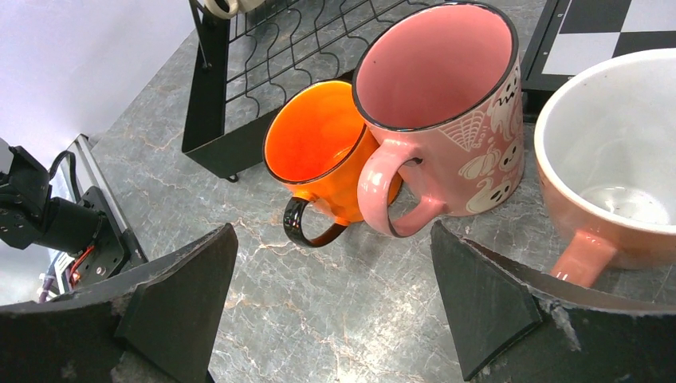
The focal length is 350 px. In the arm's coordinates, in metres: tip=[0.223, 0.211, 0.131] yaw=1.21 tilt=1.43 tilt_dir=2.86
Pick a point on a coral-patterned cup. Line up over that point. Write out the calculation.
Coral-patterned cup: pixel (604, 127)
Where the gripper would land: (413, 294)
Error right in the image ≈ 0.125 m
Error up in the image ≈ 0.057 m
Image right, in the arm's axes = (cos(yaw), sin(yaw)) = (cos(1.21), sin(1.21)) = (0.353, 0.936)
Image up, in the arm's axes = (-sin(yaw), cos(yaw)) = (-0.936, 0.353)
Move = error right × image right + error up × image up = 0.125 × (0.353, 0.936) + 0.057 × (-0.936, 0.353) = (-0.009, 0.137) m
Goal = tip + move = (0.223, 0.211) + (-0.009, 0.137) = (0.214, 0.348) m
Distance to move = √((-0.009)² + 0.137²) = 0.137 m
Already lined up (within 0.02 m)? 0.137 ≥ 0.02, so no
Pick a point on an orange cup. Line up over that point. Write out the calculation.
Orange cup: pixel (320, 145)
Where the gripper would land: (413, 294)
Error right in the image ≈ -0.056 m
Error up in the image ≈ 0.123 m
Image right, in the arm's axes = (cos(yaw), sin(yaw)) = (cos(1.21), sin(1.21)) = (0.353, 0.936)
Image up, in the arm's axes = (-sin(yaw), cos(yaw)) = (-0.936, 0.353)
Move = error right × image right + error up × image up = -0.056 × (0.353, 0.936) + 0.123 × (-0.936, 0.353) = (-0.135, -0.009) m
Goal = tip + move = (0.223, 0.211) + (-0.135, -0.009) = (0.088, 0.202) m
Distance to move = √((-0.135)² + (-0.009)²) = 0.135 m
Already lined up (within 0.02 m)? 0.135 ≥ 0.02, so no
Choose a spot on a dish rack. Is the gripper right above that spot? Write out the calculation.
Dish rack: pixel (266, 61)
Where the gripper would land: (413, 294)
Error right in the image ≈ -0.169 m
Error up in the image ≈ 0.335 m
Image right, in the arm's axes = (cos(yaw), sin(yaw)) = (cos(1.21), sin(1.21)) = (0.353, 0.936)
Image up, in the arm's axes = (-sin(yaw), cos(yaw)) = (-0.936, 0.353)
Move = error right × image right + error up × image up = -0.169 × (0.353, 0.936) + 0.335 × (-0.936, 0.353) = (-0.373, -0.040) m
Goal = tip + move = (0.223, 0.211) + (-0.373, -0.040) = (-0.150, 0.171) m
Distance to move = √((-0.373)² + (-0.040)²) = 0.375 m
Lined up (within 0.02 m)? 0.375 ≥ 0.02, so no
